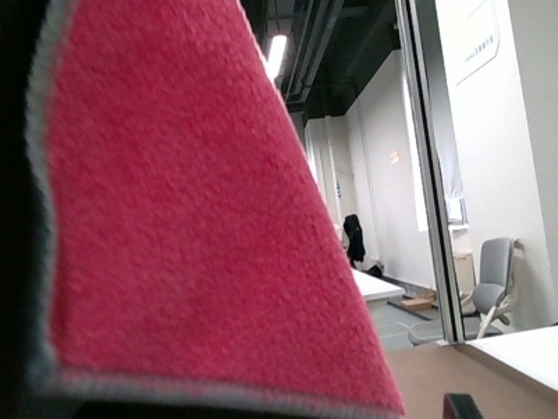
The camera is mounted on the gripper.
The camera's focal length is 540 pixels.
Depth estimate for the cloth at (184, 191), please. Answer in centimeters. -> Roughly 13.3 centimeters from the viewpoint.
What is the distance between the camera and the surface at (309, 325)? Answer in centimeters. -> Approximately 13.8 centimeters.
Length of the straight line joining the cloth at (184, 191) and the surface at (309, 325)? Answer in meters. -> It's about 0.046 meters.
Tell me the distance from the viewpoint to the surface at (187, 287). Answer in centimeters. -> The depth is 13.1 centimeters.
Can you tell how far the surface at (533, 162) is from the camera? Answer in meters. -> Somewhere near 2.519 meters.
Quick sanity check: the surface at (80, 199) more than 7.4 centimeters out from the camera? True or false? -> true
